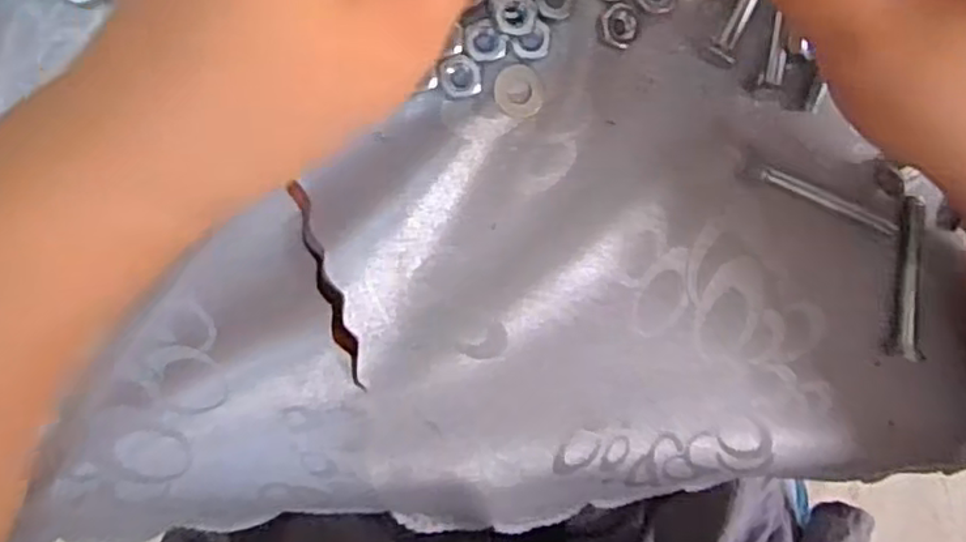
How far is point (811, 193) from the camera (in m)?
0.260
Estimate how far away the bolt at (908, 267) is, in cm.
26.5
